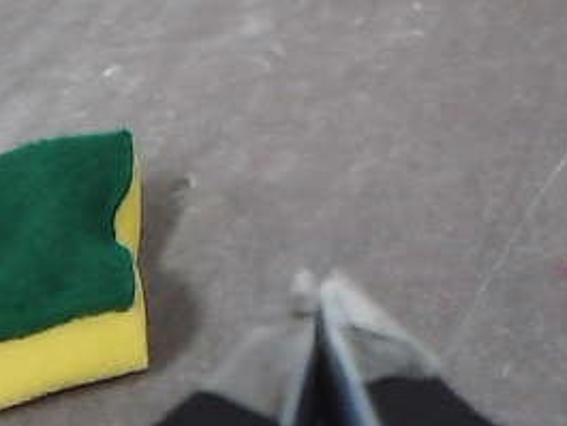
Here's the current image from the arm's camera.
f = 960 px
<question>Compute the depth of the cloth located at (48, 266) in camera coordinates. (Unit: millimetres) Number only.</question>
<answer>311</answer>
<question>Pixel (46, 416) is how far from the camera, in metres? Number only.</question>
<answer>0.308</answer>
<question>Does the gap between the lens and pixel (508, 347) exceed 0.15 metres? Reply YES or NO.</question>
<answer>YES.</answer>
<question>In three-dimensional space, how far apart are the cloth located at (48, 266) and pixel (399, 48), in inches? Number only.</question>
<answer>7.9</answer>
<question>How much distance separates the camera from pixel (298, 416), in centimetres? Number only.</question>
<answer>10.9</answer>
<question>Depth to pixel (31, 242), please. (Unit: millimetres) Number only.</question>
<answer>323</answer>
